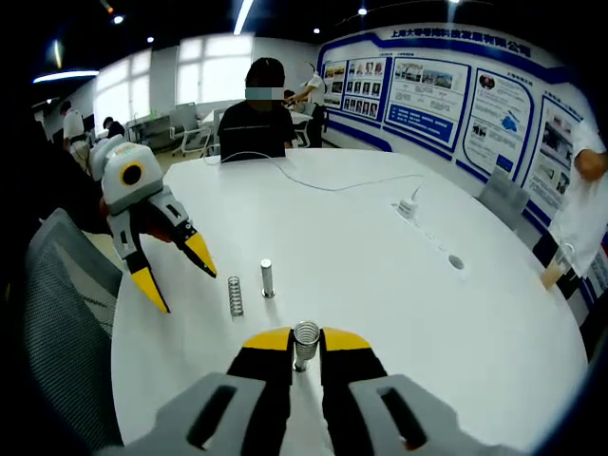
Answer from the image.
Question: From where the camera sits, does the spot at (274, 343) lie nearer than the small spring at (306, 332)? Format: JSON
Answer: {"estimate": true}

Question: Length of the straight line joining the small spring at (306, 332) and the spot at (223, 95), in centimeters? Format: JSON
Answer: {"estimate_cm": 478.7}

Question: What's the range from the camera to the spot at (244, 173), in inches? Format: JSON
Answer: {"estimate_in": 20.9}

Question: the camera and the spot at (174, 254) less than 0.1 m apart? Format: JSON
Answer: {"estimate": false}

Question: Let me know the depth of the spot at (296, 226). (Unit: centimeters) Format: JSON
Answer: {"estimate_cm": 35.9}

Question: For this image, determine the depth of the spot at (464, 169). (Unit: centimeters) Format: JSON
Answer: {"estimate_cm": 150.9}

